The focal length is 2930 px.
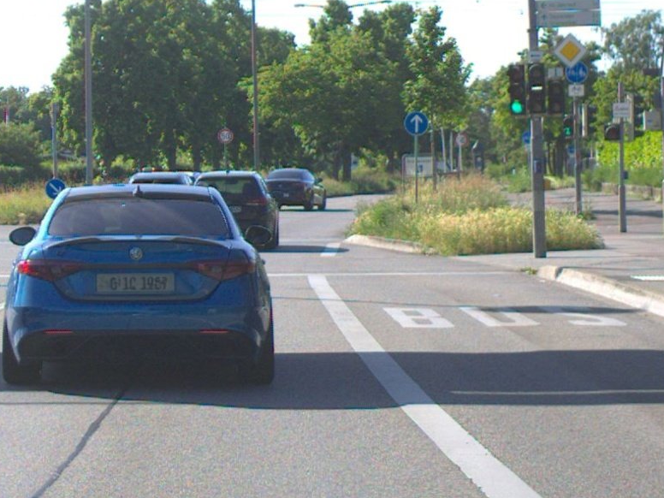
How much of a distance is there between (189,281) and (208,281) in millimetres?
140

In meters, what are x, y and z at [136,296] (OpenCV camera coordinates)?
(-1.28, 0.31, 19.11)

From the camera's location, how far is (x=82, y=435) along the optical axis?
16695mm

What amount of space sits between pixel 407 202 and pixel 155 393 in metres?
39.2

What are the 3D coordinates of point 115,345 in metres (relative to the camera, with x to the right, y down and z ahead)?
(-1.41, 0.62, 19.10)

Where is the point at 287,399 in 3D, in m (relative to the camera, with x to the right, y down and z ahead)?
(-0.29, 0.97, 19.08)

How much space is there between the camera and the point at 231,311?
1910 cm

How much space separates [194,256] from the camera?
19.1 metres

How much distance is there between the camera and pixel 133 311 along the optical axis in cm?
1900

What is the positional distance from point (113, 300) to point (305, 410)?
5.35 feet

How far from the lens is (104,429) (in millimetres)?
17024

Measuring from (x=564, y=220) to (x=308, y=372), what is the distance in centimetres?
2596

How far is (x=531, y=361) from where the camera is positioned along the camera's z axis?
22380 millimetres

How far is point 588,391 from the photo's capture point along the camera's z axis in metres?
19.6

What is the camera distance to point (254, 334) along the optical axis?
19.2 m

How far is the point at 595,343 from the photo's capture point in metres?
24.3

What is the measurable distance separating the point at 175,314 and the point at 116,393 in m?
0.76
